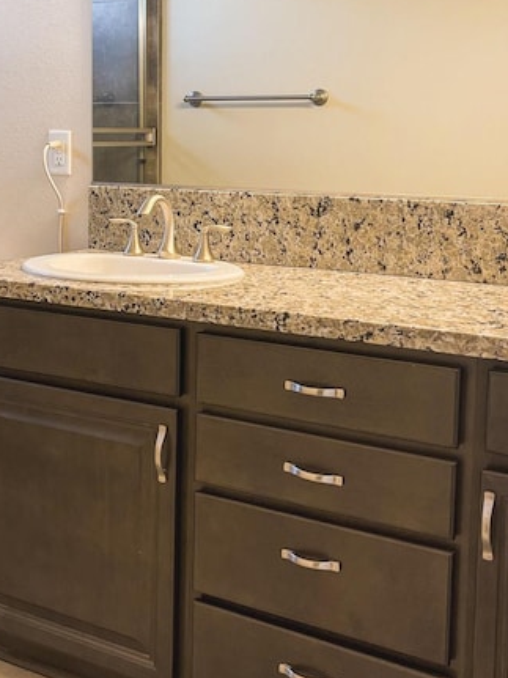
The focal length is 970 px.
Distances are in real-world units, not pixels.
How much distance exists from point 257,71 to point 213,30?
0.15 metres

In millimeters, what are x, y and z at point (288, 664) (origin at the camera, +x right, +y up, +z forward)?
(57, -558, 1749)

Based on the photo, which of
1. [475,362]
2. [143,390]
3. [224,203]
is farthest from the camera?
[224,203]

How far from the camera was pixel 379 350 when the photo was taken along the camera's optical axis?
1.58 metres

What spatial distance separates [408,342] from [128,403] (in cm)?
56

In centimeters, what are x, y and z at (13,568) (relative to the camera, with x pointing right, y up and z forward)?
(-50, -47, 202)

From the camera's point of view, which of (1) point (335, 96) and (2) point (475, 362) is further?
(1) point (335, 96)

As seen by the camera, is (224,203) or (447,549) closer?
(447,549)

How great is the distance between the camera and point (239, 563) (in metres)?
1.77

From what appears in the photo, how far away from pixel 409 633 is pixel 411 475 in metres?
0.26

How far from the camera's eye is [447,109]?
1.96 metres

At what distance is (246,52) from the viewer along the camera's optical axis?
7.03 feet

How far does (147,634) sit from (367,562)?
49cm

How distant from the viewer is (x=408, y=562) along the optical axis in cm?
161

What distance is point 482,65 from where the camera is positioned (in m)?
1.92

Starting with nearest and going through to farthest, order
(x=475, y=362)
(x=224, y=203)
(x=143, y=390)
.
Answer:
(x=475, y=362) < (x=143, y=390) < (x=224, y=203)

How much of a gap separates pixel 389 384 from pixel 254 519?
36 cm

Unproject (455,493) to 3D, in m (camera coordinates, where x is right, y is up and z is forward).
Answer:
(0.31, -0.24, 1.56)

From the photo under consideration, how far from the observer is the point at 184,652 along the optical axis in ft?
6.11

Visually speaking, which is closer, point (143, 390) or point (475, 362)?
point (475, 362)

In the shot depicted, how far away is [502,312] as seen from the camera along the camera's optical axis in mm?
1666

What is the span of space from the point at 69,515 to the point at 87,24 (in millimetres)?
1193

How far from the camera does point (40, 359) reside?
1.89 m
